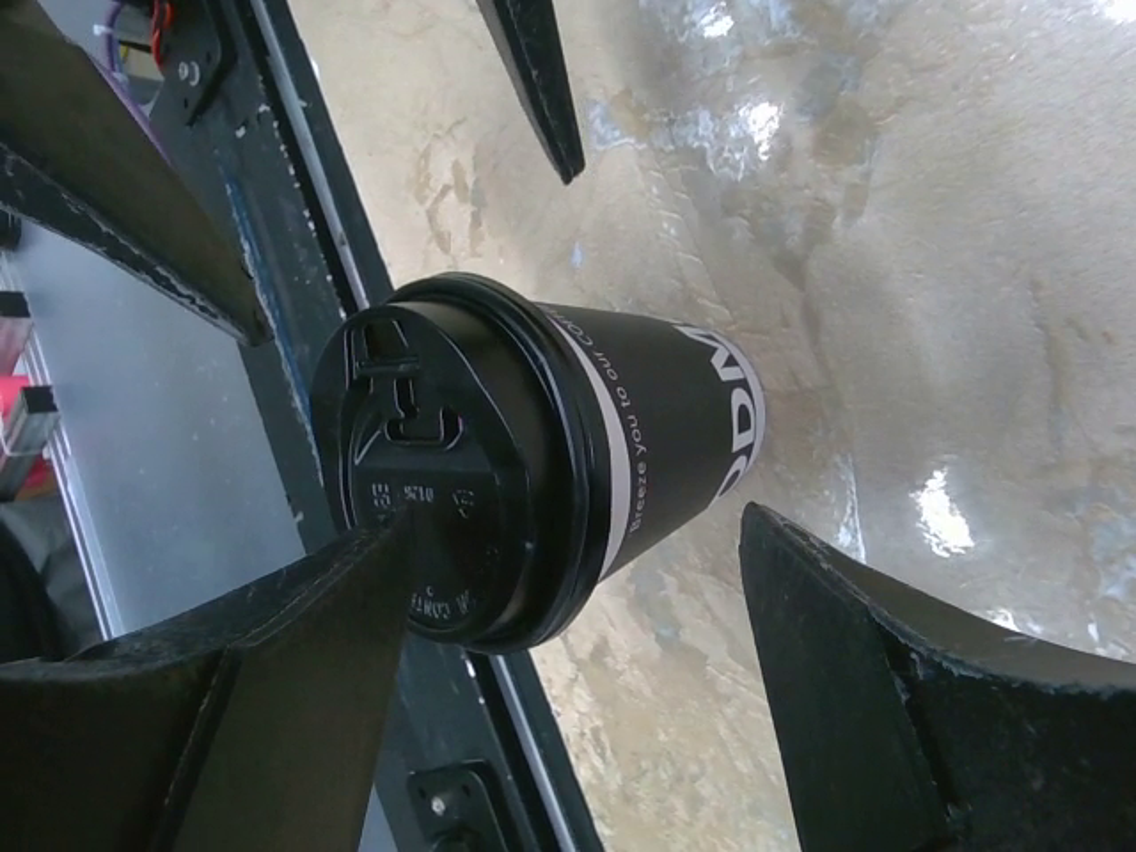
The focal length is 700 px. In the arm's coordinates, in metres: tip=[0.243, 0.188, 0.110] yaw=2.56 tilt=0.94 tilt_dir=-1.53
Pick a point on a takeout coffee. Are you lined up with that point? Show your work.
Takeout coffee: pixel (531, 462)
Going straight down, the gripper lands at: (575, 520)
Error right in the image ≈ 0.002 m
Error up in the image ≈ 0.015 m
Image right, in the arm's axes = (cos(yaw), sin(yaw)) = (cos(2.56), sin(2.56)) = (-0.836, 0.549)
Image up, in the arm's axes = (-sin(yaw), cos(yaw)) = (-0.549, -0.836)
Move = error right · image right + error up · image up = 0.002 · (-0.836, 0.549) + 0.015 · (-0.549, -0.836) = (-0.010, -0.011) m
Target = tip + move = (0.243, 0.188) + (-0.010, -0.011) = (0.233, 0.177) m
Distance to move = √((-0.010)² + (-0.011)²) = 0.015 m
Lined up (within 0.02 m)? 0.015 < 0.02, so yes
